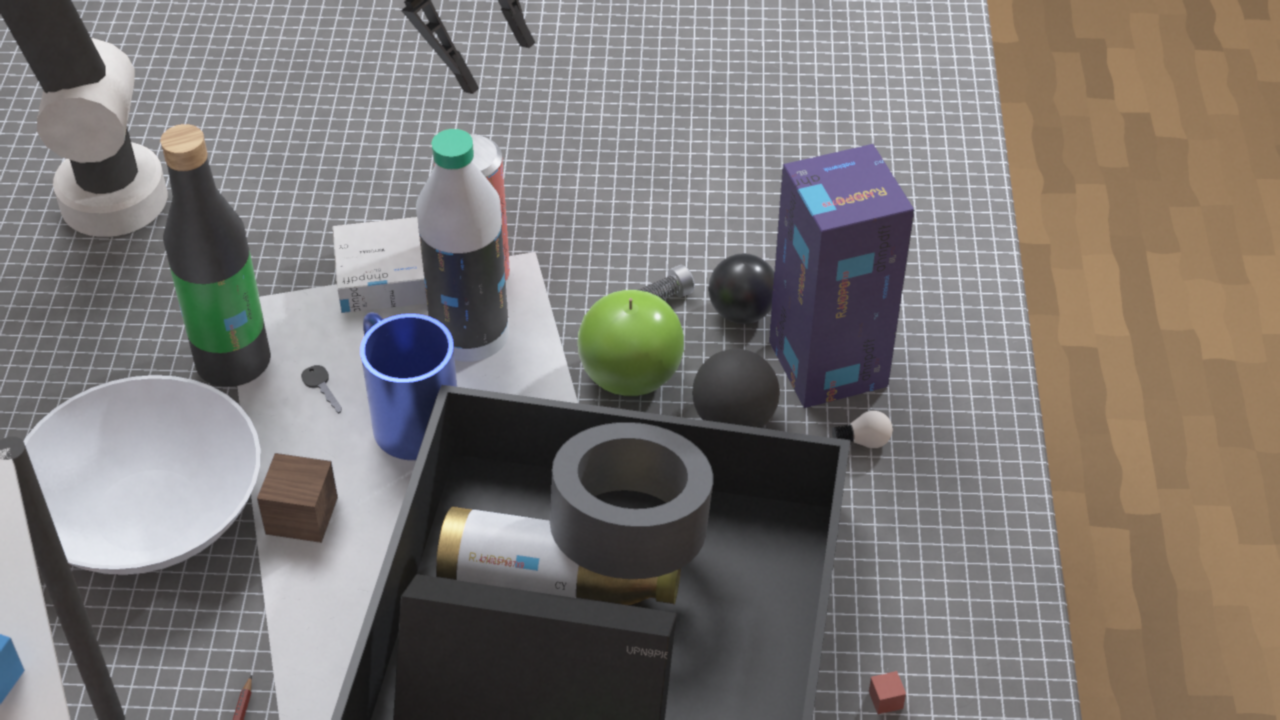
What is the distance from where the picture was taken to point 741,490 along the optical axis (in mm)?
1421

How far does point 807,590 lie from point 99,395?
54.5 centimetres

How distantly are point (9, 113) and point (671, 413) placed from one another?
0.689 meters

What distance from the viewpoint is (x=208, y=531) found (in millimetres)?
1393

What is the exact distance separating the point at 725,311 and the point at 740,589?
0.254 meters

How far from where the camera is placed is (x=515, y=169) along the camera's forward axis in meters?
1.672

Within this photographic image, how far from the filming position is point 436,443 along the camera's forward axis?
4.536ft

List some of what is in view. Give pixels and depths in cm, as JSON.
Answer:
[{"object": "box", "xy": [839, 273], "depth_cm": 138.4}, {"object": "bulb", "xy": [866, 430], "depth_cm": 144.3}]

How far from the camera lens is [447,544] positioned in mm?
1324

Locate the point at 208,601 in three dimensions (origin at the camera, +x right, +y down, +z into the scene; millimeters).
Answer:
(-308, 172, 1365)

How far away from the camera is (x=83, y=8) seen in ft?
5.983

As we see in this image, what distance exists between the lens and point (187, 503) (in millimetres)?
1419

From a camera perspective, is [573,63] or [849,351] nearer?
[849,351]

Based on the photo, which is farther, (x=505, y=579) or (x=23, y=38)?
(x=23, y=38)

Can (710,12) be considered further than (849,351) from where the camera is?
Yes

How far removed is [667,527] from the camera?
50.12 inches

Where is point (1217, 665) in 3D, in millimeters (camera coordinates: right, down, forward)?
(703, 372, 2328)

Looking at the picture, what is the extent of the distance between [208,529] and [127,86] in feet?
1.302
